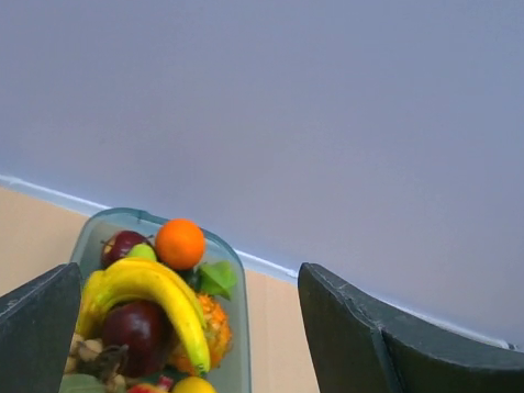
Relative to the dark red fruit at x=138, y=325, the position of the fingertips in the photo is higher.
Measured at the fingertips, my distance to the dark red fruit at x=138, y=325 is 35.1 centimeters.
